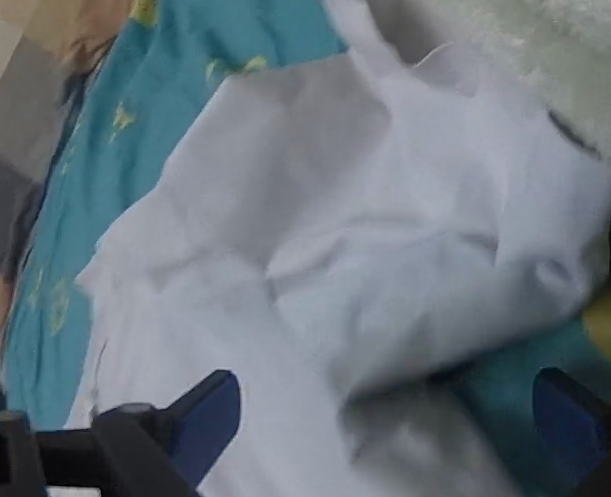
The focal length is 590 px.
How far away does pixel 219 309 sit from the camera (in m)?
0.27

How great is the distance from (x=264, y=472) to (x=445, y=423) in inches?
3.52

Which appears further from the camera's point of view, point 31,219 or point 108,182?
point 31,219

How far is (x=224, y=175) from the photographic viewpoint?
256 millimetres

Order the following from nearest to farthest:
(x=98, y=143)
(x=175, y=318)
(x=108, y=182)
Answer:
1. (x=175, y=318)
2. (x=108, y=182)
3. (x=98, y=143)

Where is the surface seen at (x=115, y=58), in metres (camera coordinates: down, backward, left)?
(-0.217, -0.634, 0.226)

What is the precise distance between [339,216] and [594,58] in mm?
145

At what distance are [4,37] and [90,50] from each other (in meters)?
0.20

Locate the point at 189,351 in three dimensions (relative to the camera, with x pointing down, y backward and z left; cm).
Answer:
(5.1, -28.7, 5.9)

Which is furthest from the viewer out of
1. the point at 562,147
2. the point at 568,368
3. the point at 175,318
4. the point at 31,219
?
the point at 31,219

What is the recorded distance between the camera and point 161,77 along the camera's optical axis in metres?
0.53

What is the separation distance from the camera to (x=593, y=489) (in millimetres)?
65

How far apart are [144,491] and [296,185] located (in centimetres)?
19.0

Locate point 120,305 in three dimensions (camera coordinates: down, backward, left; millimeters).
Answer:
(35, -354, 116)

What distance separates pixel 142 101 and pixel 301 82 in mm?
334

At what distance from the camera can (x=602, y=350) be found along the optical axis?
15.2cm

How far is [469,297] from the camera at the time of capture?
0.510 ft

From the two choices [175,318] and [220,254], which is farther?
[175,318]

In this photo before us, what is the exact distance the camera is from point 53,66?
2.472 ft

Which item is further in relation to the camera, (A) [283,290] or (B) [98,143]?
(B) [98,143]

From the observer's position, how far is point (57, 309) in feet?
1.94

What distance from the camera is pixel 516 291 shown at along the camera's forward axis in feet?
0.49

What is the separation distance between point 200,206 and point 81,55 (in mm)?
590
